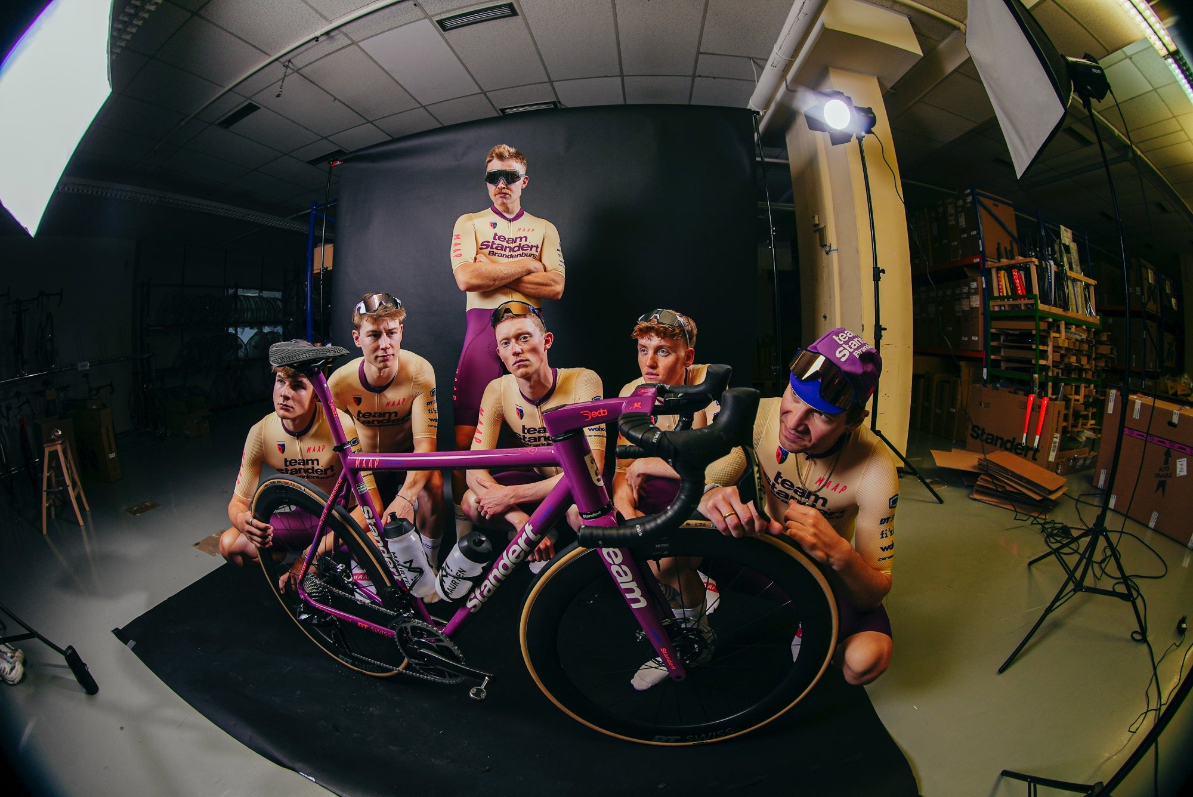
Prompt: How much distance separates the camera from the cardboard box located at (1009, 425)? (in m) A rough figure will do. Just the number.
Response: 2.7

